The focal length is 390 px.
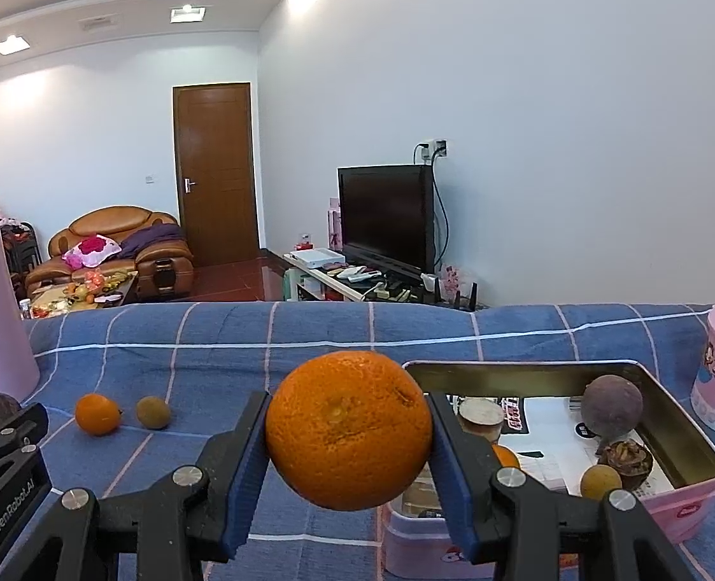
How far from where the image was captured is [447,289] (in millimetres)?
1449

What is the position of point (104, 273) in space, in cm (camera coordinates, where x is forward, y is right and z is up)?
(207.1, -157.2, 11.2)

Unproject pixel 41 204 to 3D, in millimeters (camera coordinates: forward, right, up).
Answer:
(3045, -3304, 932)

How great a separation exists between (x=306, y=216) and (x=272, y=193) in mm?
946

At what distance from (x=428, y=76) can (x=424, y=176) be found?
521 mm

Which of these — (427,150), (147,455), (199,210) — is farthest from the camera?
(199,210)

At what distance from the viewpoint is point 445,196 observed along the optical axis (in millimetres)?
1622

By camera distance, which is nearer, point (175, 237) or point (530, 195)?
point (530, 195)

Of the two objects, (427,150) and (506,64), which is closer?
(506,64)

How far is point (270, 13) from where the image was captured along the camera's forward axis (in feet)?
10.799

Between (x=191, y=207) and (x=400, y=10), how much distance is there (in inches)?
122.24

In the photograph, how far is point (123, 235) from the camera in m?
3.202

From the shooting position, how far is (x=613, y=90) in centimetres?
84.9

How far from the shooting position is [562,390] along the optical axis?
0.277 metres

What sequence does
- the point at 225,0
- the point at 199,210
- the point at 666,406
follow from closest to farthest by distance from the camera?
the point at 666,406
the point at 225,0
the point at 199,210

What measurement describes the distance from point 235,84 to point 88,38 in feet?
6.102

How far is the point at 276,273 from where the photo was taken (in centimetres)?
376.4

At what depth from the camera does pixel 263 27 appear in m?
3.549

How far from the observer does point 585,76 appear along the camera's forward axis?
3.014 ft

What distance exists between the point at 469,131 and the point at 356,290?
824 millimetres

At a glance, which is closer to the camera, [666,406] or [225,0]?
[666,406]

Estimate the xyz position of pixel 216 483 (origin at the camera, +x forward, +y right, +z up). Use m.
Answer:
(0.071, -0.029, -0.040)

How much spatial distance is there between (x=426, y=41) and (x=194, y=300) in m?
2.556
